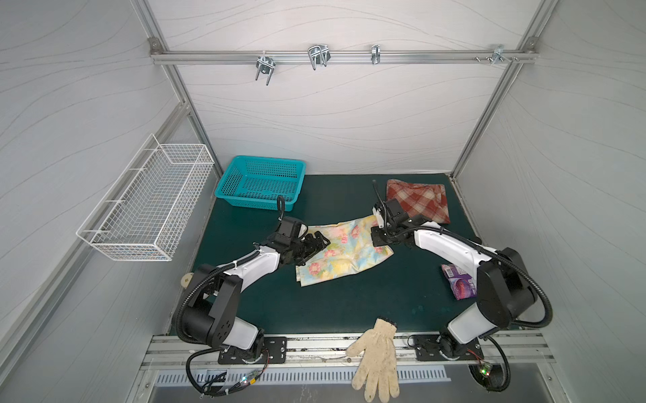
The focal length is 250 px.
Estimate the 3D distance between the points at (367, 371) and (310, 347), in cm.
18.2
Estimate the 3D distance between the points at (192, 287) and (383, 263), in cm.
61.2
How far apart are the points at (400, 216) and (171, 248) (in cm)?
60.4
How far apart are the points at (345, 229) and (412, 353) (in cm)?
46.6
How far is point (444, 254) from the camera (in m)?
0.562
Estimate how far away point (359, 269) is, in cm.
89.0
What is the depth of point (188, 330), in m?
0.438
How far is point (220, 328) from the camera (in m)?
0.432
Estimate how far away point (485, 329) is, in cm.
54.5
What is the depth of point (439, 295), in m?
0.871
